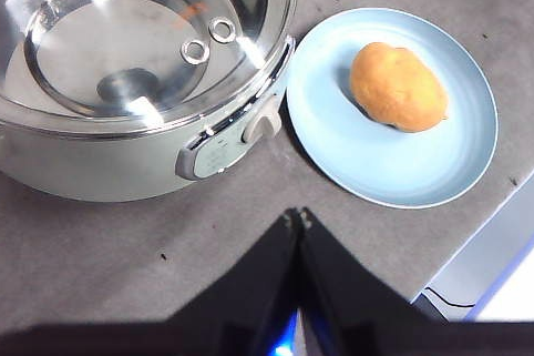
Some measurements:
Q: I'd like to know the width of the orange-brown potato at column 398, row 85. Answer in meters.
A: Approximately 0.065 m.
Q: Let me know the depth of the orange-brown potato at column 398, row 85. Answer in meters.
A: Close to 0.424 m.
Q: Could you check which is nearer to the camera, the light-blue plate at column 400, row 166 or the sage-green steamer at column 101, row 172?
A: The sage-green steamer.
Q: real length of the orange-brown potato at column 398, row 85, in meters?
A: I'd say 0.092 m.
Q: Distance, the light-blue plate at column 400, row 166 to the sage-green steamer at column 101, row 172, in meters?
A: They're about 0.249 m apart.
